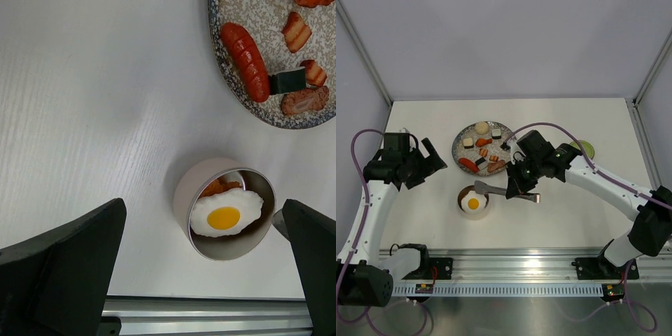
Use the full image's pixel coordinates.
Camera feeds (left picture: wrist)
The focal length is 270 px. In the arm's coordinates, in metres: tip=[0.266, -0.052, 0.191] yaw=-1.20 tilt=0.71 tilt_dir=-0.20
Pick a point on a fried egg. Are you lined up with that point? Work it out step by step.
Fried egg: at (226, 215)
Where the gripper would land if lowered vertically: (140, 145)
Error right in the picture ≈ 0.087 m
Error up in the picture ≈ -0.080 m
Picture right, in the arm's axes = (cos(yaw), sin(yaw)) = (cos(-1.20), sin(-1.20)) = (0.362, -0.932)
Picture up, in the arm's axes = (-sin(yaw), cos(yaw)) = (0.932, 0.362)
Move = error right × picture right + error up × picture up = 0.087 × (0.362, -0.932) + (-0.080) × (0.932, 0.362) = (-0.043, -0.110) m
New position = tip + move = (0.266, -0.052) + (-0.043, -0.110) = (0.223, -0.162) m
Length of the move = √((-0.043)² + (-0.110)²) = 0.118 m
Lined up (within 0.02 m)? 0.118 ≥ 0.02, so no
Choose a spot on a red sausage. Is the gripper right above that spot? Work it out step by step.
Red sausage: at (245, 62)
Where the gripper would land if lowered vertically: (140, 145)
Error right in the picture ≈ 0.112 m
Error up in the picture ≈ 0.090 m
Picture right, in the arm's axes = (cos(yaw), sin(yaw)) = (cos(-1.20), sin(-1.20)) = (0.362, -0.932)
Picture up, in the arm's axes = (-sin(yaw), cos(yaw)) = (0.932, 0.362)
Move = error right × picture right + error up × picture up = 0.112 × (0.362, -0.932) + 0.090 × (0.932, 0.362) = (0.124, -0.072) m
New position = tip + move = (0.266, -0.052) + (0.124, -0.072) = (0.390, -0.124) m
Length of the move = √(0.124² + (-0.072)²) = 0.143 m
Lined up (within 0.02 m)? 0.143 ≥ 0.02, so no
